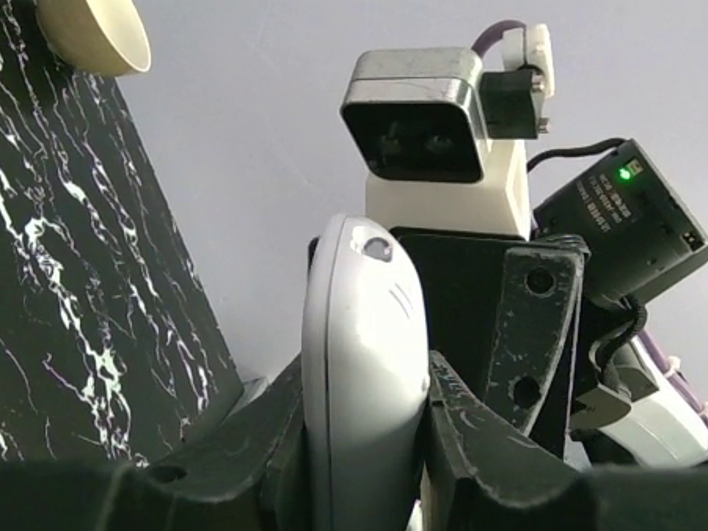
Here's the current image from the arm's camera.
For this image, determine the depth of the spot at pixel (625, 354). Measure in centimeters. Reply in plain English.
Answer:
Approximately 32.4 cm.
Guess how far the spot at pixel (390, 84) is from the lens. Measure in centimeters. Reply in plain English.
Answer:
18.7 cm, roughly.
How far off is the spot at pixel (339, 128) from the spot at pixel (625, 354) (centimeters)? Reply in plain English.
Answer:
roughly 49.6 cm
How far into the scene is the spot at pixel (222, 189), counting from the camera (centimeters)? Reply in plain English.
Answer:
Roughly 76.2 cm from the viewpoint.
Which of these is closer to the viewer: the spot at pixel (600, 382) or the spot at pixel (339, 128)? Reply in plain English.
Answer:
The spot at pixel (600, 382) is nearer the lens.
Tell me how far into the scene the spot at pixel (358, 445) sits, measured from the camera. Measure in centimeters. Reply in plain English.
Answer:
It's about 10.0 cm away.
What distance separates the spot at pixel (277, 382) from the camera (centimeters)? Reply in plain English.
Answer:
It's about 11.6 cm away.
